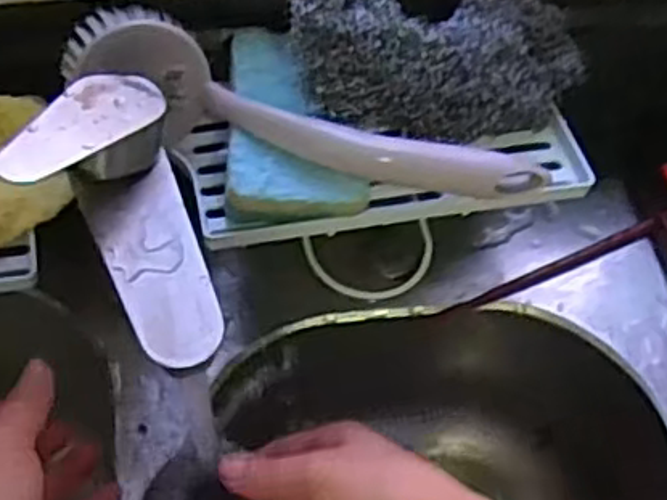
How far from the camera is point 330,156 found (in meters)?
0.44

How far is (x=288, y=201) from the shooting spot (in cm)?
43.2

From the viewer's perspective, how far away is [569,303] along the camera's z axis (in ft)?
1.78

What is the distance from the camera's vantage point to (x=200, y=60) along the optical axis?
458mm

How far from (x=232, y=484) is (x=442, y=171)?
0.593 ft

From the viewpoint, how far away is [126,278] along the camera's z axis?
392 mm

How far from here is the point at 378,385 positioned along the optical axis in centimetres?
65.1

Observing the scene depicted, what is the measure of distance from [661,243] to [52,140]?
1.209ft

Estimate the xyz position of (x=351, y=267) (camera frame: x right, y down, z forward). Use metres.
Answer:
(0.010, 0.010, 0.544)

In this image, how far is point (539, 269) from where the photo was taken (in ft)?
1.82

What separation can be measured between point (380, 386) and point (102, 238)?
0.30m

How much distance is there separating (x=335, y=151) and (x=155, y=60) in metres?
0.10

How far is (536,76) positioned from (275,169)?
0.507 ft

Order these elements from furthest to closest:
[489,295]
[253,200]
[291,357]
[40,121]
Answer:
[489,295], [291,357], [253,200], [40,121]

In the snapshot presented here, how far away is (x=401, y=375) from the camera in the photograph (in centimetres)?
64.9

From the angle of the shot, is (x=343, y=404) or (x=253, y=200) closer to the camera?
(x=253, y=200)

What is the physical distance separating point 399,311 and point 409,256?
0.04 metres

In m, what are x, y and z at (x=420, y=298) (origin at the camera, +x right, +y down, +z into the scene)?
(0.051, 0.028, 0.540)

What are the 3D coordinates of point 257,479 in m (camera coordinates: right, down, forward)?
(-0.036, 0.108, 0.438)

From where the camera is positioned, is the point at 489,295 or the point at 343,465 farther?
the point at 489,295

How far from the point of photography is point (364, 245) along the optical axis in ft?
1.82

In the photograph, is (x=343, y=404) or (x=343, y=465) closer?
(x=343, y=465)

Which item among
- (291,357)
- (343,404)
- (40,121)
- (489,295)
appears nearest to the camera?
(40,121)
